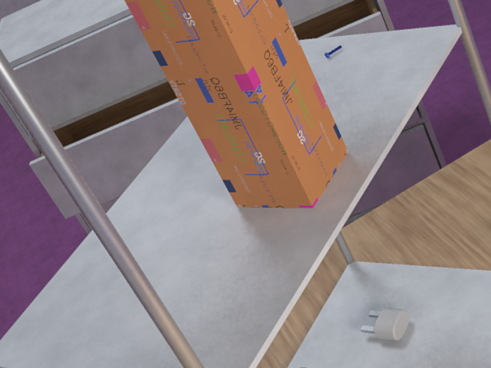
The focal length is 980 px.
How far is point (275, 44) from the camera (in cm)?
69.3
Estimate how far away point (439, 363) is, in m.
0.981
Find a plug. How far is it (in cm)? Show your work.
Position in the image: (388, 323)
Edge pixels: (383, 338), (386, 307)
Apparent size = sqrt((386 - 383)**2 + (338 - 307)**2) = 31 px
Physical size ~ 3.4 cm
Depth = focal length * physical size / apparent size = 980 * 3.4 / 31 = 107.5 cm
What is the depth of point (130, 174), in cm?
202.6
